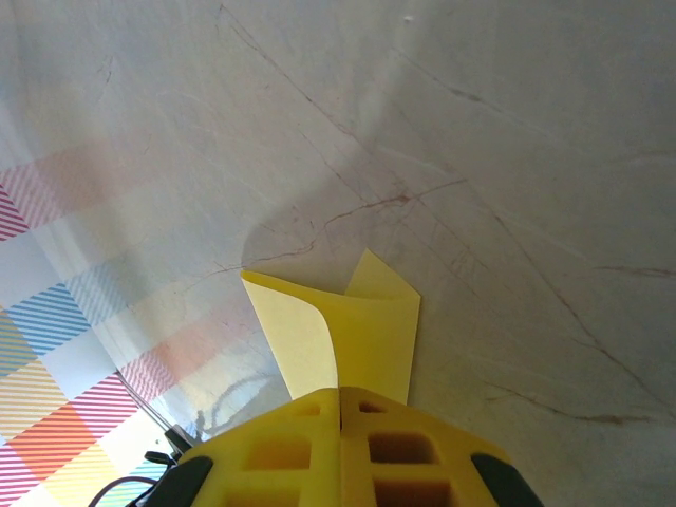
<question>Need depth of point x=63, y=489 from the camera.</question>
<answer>approx. 646mm</answer>
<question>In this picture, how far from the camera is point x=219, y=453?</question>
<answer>approx. 65mm</answer>
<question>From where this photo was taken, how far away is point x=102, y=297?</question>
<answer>approx. 393mm</answer>
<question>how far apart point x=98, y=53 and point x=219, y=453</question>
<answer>approx. 144mm</answer>
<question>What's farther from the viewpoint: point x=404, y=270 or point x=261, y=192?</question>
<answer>point x=261, y=192</answer>
